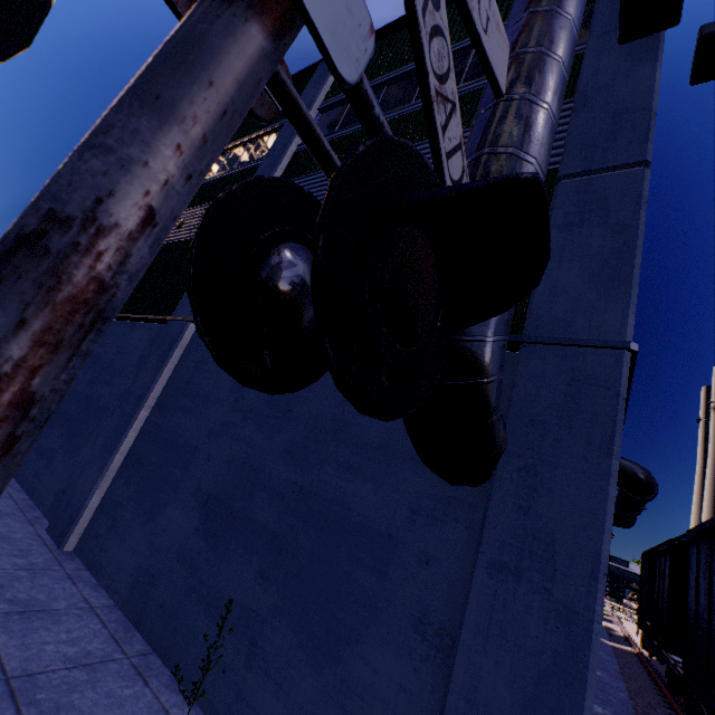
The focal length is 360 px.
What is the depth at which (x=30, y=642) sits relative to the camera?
415 centimetres

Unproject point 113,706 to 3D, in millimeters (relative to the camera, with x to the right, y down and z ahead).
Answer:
(-2543, 3637, 3725)

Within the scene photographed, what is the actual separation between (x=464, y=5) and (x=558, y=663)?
403 centimetres

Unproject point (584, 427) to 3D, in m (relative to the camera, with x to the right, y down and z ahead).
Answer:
(2.11, 0.65, 3.31)

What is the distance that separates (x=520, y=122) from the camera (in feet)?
12.3

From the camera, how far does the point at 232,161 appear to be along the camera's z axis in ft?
41.8

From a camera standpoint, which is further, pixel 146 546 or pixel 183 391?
pixel 183 391

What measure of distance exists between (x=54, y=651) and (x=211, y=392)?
12.8ft

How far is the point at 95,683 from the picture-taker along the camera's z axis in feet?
12.9

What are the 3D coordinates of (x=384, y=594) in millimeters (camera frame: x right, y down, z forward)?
(284, 2459, 3703)

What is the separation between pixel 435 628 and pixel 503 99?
18.1 ft

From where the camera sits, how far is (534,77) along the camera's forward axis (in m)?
3.99

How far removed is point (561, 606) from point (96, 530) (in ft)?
25.0

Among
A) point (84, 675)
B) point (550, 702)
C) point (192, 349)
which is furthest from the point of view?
point (192, 349)

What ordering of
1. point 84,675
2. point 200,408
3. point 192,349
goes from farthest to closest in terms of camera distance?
point 192,349 > point 200,408 > point 84,675

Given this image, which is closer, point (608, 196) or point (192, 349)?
point (608, 196)

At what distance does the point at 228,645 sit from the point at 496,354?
182 inches

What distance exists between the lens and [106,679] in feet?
13.2

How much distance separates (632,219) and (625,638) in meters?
29.7

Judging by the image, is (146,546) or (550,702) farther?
(146,546)

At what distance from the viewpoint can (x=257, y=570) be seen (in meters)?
4.58

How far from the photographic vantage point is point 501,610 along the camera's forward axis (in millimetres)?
3008

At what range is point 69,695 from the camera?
3662mm
